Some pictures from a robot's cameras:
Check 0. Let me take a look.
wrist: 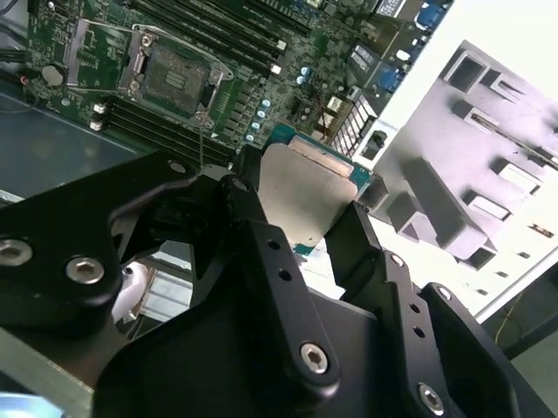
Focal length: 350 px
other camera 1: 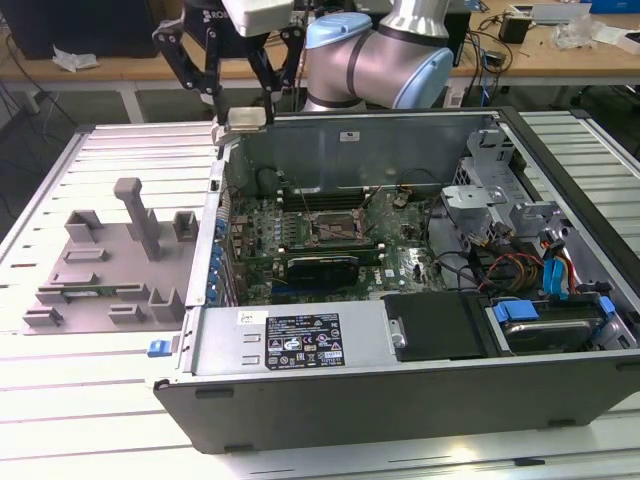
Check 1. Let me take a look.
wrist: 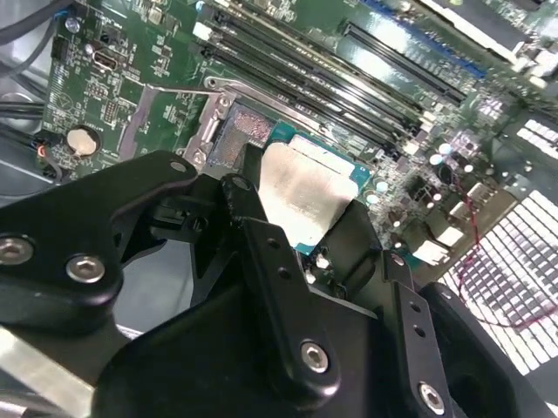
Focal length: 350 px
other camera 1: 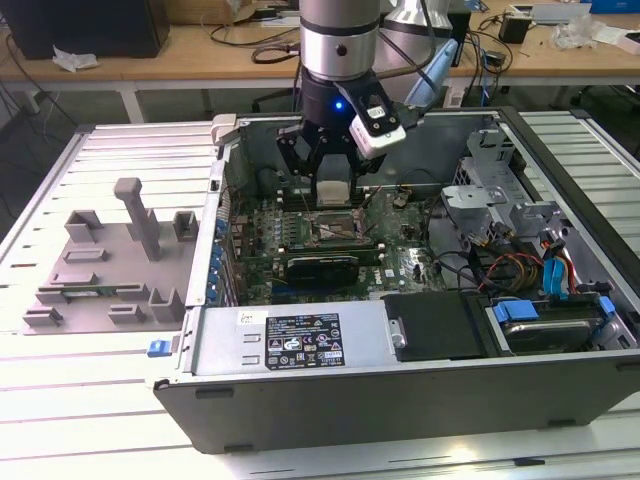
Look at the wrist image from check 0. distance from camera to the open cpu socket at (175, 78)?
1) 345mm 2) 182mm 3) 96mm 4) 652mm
1)
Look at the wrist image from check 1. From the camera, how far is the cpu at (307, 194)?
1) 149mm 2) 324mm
1)
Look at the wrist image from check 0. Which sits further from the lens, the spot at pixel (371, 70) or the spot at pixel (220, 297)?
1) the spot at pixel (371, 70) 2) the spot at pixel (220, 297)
1)
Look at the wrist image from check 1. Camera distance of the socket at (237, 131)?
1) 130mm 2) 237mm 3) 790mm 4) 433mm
2)
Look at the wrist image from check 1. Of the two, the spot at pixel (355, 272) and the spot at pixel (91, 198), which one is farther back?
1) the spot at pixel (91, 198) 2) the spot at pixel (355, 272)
2)
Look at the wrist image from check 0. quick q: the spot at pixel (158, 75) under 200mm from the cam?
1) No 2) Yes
1)
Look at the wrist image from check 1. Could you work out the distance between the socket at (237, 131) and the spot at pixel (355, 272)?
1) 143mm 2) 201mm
1)
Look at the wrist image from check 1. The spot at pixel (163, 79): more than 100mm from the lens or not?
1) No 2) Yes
2)
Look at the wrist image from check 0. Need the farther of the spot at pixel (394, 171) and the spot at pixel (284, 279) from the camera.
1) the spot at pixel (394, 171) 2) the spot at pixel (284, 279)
1)
